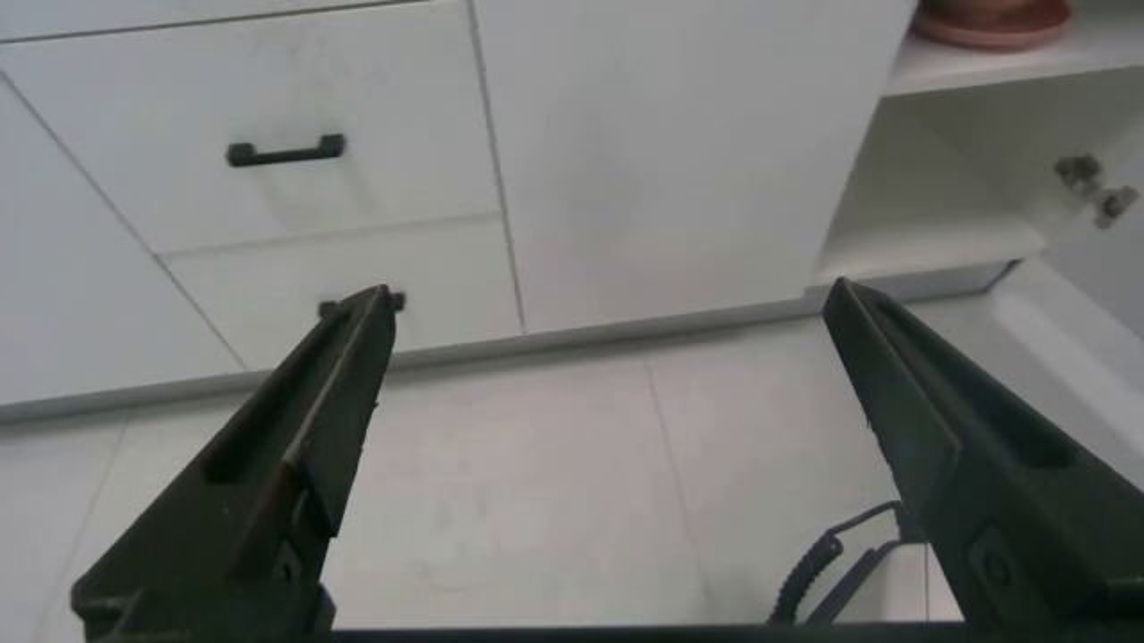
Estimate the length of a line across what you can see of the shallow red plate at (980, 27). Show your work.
Real size ≈ 14.8 cm
Edges: (918, 30), (1064, 24)
Apparent size = √((1064 - 918)² + (30 - 24)²) = 146 px
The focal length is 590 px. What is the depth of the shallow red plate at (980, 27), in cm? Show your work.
Distance from the camera = focal length · real size / apparent size = 590 · 14.8 / 146 = 59.8 cm
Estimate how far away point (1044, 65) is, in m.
0.607
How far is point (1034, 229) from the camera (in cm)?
85.6
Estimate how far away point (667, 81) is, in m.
0.553
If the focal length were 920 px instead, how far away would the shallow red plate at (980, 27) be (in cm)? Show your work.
Distance from the camera = focal length · real size / apparent size = 920 · 14.8 / 146 = 93.3 cm
